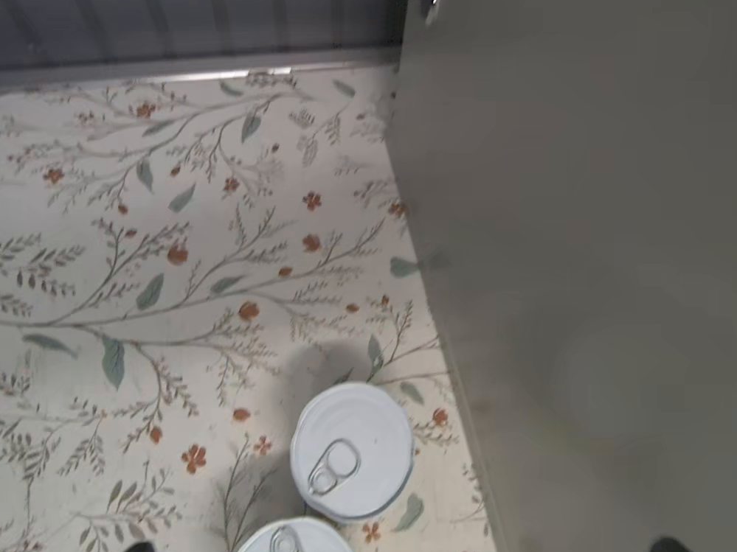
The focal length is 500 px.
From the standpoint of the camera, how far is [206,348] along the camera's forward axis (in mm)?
380

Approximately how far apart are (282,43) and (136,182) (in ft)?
0.690

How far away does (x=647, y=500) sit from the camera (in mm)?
173

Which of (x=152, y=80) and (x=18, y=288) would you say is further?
(x=152, y=80)

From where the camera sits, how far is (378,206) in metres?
0.443

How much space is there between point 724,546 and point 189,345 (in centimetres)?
34.0

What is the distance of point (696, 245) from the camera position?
0.134m

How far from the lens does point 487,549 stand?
1.088 feet

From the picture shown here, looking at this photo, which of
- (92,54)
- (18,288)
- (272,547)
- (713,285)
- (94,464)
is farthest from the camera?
(92,54)

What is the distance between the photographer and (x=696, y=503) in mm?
149

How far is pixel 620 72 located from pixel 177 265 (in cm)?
34.7

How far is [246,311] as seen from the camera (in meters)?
0.394

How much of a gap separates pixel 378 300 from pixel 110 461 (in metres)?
0.214

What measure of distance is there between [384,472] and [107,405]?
0.204 meters

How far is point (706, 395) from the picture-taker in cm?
13.9

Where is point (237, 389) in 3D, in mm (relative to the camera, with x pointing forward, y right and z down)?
(368, -94, 78)

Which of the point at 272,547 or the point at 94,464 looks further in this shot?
the point at 94,464

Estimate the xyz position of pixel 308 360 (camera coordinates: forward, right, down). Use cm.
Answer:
(38.0, -4.4, 6.1)

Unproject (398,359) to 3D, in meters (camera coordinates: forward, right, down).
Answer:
(0.385, 0.025, 0.061)

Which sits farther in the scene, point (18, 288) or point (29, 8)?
point (29, 8)

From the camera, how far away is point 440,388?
0.377 metres

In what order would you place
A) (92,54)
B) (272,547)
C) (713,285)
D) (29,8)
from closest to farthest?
(713,285), (272,547), (29,8), (92,54)

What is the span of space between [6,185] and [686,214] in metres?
0.486
